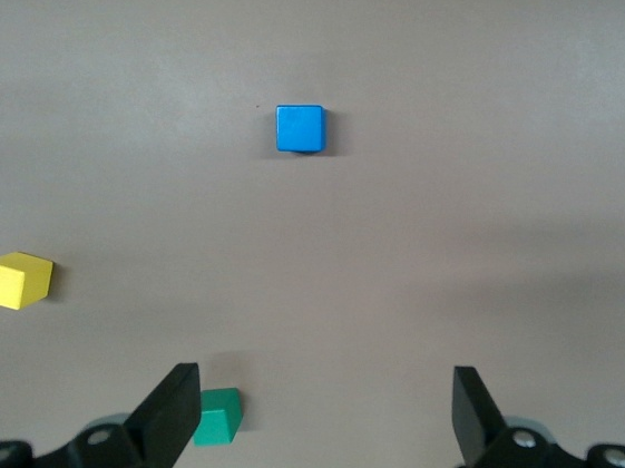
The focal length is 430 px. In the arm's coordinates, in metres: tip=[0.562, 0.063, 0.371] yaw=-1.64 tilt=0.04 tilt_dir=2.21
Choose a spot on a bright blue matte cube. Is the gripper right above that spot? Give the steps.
Bright blue matte cube: pixel (301, 123)
Going straight down, the gripper lands at: (357, 224)
Error right in the image ≈ -0.058 m
Error up in the image ≈ 0.119 m
Image right, in the arm's axes = (cos(yaw), sin(yaw)) = (cos(-1.64), sin(-1.64)) = (-0.069, -0.998)
Image up, in the arm's axes = (-sin(yaw), cos(yaw)) = (0.998, -0.069)
Move = error right * image right + error up * image up = -0.058 * (-0.069, -0.998) + 0.119 * (0.998, -0.069) = (0.123, 0.050) m
Target = tip + move = (0.562, 0.063) + (0.123, 0.050) = (0.685, 0.113) m
Distance to move = sqrt(0.123^2 + 0.050^2) = 0.133 m
Lined up (within 0.02 m)? 0.133 >= 0.02, so no
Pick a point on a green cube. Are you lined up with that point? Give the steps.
Green cube: pixel (221, 413)
Going straight down, the gripper lands at: (357, 224)
Error right in the image ≈ -0.169 m
Error up in the image ≈ -0.230 m
Image right, in the arm's axes = (cos(yaw), sin(yaw)) = (cos(-1.64), sin(-1.64)) = (-0.069, -0.998)
Image up, in the arm's axes = (-sin(yaw), cos(yaw)) = (0.998, -0.069)
Move = error right * image right + error up * image up = -0.169 * (-0.069, -0.998) + (-0.230) * (0.998, -0.069) = (-0.218, 0.185) m
Target = tip + move = (0.562, 0.063) + (-0.218, 0.185) = (0.344, 0.248) m
Distance to move = sqrt((-0.218)^2 + 0.185^2) = 0.286 m
Lined up (within 0.02 m)? 0.286 >= 0.02, so no
